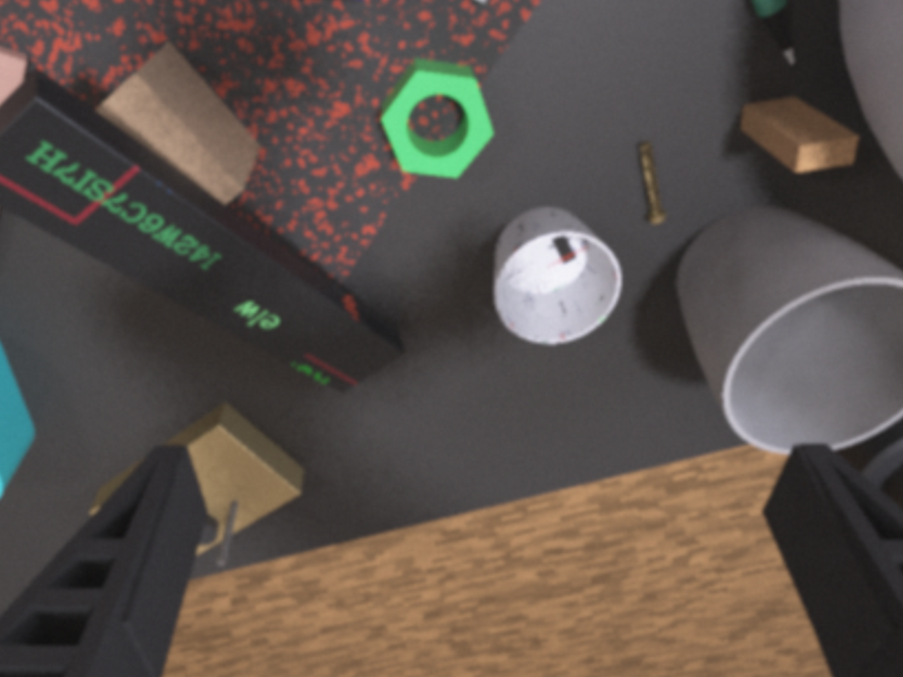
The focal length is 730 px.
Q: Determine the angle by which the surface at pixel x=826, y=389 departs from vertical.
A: 5°.
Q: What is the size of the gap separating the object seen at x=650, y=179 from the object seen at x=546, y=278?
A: 1.0 inches.
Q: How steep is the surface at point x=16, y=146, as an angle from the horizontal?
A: 24°.
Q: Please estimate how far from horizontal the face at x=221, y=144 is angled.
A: 90°.
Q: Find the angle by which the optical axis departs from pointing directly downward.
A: 33°.
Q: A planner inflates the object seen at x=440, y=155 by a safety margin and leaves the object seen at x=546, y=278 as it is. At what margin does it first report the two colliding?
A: 1.4 inches.
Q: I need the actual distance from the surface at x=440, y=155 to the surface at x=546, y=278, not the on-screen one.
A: 3.4 inches.
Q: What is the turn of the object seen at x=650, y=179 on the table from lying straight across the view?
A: 72°.
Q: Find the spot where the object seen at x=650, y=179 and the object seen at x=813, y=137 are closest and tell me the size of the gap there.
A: 1.5 inches.
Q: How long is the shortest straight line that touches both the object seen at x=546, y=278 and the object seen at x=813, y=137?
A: 2.7 inches.
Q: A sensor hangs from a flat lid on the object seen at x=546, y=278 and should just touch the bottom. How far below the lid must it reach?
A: 1.4 inches.
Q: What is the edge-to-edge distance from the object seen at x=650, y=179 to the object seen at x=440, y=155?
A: 2.6 inches.
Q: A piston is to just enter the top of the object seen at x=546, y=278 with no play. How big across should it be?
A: 2.0 inches.
